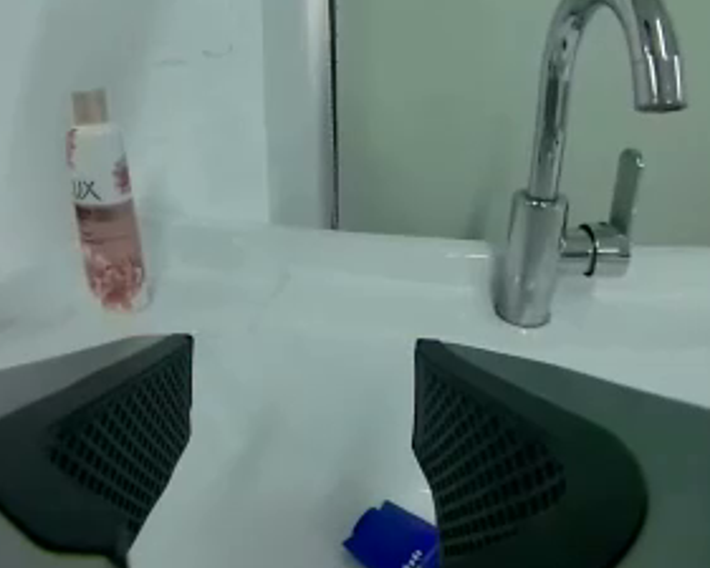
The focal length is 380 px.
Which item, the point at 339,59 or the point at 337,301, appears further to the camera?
the point at 339,59

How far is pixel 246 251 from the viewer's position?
0.40 m

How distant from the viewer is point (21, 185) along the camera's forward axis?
1.732 feet

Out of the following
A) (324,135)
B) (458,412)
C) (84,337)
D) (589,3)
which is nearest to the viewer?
(458,412)

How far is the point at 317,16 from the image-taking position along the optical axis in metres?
0.39

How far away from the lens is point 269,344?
1.040 feet

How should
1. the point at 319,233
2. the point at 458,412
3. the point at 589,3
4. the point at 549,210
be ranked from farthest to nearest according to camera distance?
the point at 319,233, the point at 549,210, the point at 589,3, the point at 458,412

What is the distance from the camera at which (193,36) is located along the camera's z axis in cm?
32.6

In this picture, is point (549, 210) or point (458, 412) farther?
point (549, 210)

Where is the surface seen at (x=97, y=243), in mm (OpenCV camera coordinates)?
(-230, -24, 301)

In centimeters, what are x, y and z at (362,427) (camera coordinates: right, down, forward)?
(0.6, 9.2, 25.2)

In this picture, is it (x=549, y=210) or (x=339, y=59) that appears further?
(x=339, y=59)

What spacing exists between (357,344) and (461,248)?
5.22 inches

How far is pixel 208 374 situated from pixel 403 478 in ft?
0.51

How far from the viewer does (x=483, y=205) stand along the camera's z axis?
1.575 feet

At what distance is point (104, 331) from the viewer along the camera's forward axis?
1.026ft

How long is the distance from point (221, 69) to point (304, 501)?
38.0 centimetres

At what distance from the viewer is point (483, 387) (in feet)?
0.26

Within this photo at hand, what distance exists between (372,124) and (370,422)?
359 mm

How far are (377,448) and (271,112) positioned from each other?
31.6 centimetres

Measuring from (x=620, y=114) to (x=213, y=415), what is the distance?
518mm

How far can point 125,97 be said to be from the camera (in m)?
0.38

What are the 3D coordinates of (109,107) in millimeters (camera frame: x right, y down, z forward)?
(-320, -212, 396)
